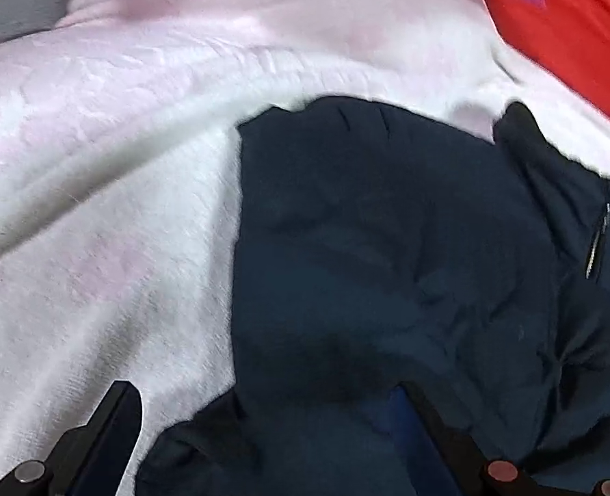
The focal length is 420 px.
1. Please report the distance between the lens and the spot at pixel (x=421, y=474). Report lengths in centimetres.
Approximately 8.4 cm.
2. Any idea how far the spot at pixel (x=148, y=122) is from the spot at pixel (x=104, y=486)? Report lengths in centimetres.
Best guess: 20.6 cm.
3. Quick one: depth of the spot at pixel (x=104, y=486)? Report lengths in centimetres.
I'd say 7.5 cm.
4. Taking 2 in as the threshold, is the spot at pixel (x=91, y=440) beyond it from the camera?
yes
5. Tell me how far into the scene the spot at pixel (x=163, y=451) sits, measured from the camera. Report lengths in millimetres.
I'd say 140 mm.
